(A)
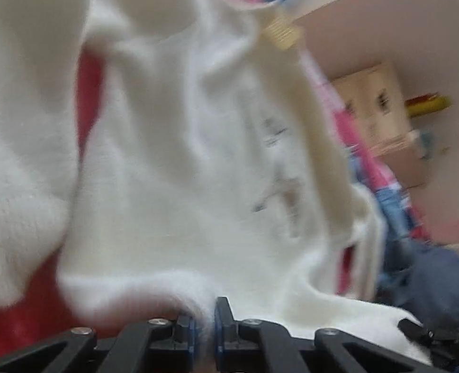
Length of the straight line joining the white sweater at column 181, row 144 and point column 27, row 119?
129 millimeters.
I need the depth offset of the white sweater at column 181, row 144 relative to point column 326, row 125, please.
-219 millimeters.
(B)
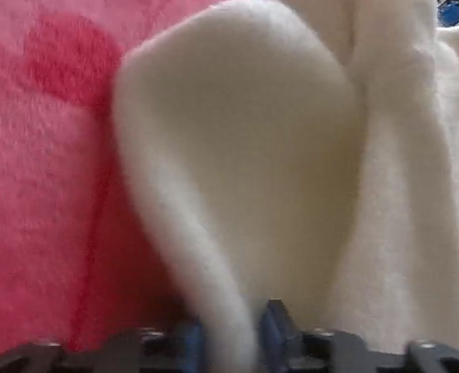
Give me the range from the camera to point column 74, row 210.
177 millimeters.
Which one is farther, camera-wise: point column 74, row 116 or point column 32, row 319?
Point column 74, row 116.
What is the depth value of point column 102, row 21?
230 millimeters.
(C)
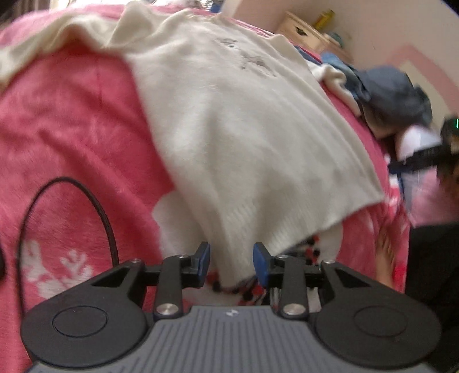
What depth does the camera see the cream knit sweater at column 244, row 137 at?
241 millimeters.
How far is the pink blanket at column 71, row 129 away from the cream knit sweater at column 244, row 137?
189 millimeters.
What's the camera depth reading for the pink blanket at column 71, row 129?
167 millimeters.
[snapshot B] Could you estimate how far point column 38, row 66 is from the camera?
197 millimeters.
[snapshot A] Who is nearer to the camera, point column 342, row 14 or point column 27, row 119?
Point column 27, row 119.
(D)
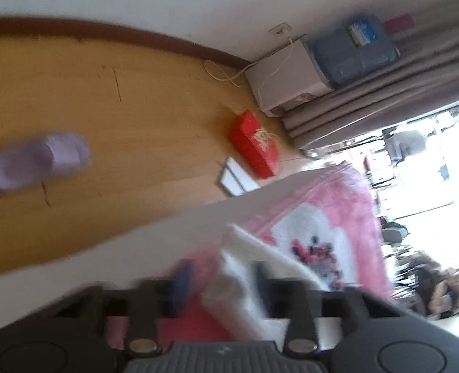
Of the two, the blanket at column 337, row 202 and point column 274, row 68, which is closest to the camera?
The blanket at column 337, row 202.
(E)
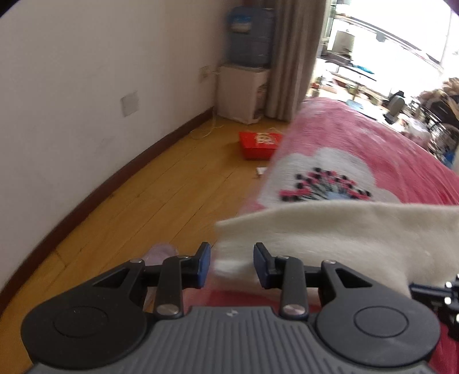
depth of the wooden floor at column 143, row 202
868 millimeters.
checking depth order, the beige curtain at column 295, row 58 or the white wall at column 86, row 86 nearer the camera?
The white wall.
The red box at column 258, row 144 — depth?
1094 millimeters.
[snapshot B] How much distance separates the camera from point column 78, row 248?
171 millimeters.
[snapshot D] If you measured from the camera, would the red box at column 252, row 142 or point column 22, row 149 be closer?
Point column 22, row 149.
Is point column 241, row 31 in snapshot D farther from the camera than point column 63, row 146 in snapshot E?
Yes.
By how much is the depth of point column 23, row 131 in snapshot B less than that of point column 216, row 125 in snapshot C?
50 millimeters.
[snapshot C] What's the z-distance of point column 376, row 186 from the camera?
351 millimeters.
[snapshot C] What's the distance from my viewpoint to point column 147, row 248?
150 millimeters.
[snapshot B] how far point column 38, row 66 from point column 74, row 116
31 millimeters.
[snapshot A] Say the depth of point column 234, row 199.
337 millimeters.
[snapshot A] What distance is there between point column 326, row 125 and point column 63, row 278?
427 millimeters.
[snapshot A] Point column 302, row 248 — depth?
419 millimeters.
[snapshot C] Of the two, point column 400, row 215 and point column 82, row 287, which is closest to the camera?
Point column 82, row 287.
